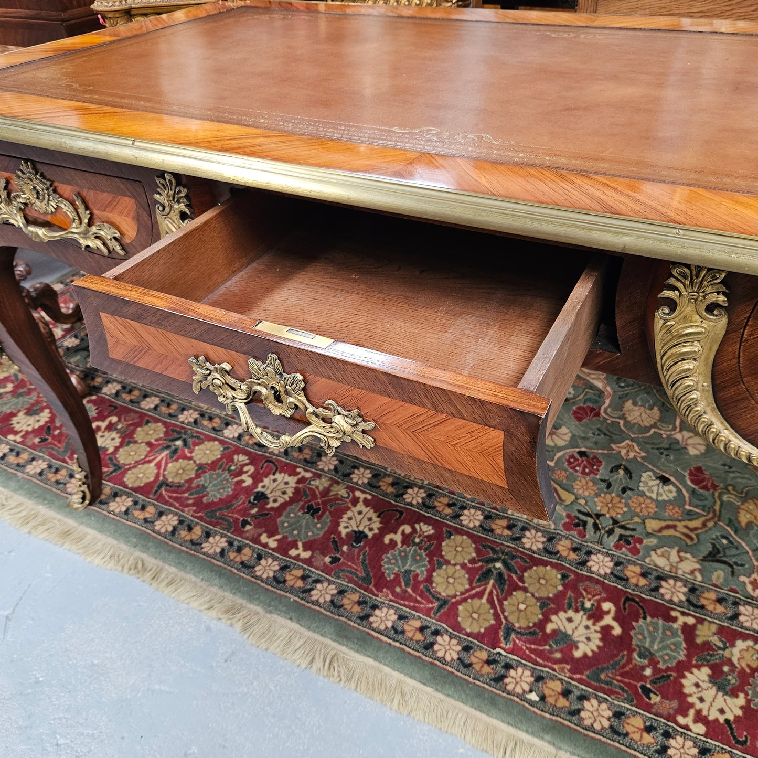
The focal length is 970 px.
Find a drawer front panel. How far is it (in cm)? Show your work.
Position in the image: (350, 387)
Edges: (85, 315), (540, 467)
Span in pixels = √((540 - 85)² + (467 - 315)²) = 480 px
Real span ≈ 45.1 cm
Depth = focal length · real span / span in pixels = 970 · 45.1 / 480 = 91.1 cm
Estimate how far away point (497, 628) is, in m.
1.306
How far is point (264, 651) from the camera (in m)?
1.304
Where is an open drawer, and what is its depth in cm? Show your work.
Position in the image: (360, 335)
Edges: (76, 286), (572, 376)
Span in pixels = √((572 - 76)² + (376 - 286)²) = 504 px
Real span ≈ 53.2 cm
Depth = focal length · real span / span in pixels = 970 · 53.2 / 504 = 102.4 cm
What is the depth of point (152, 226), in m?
1.161
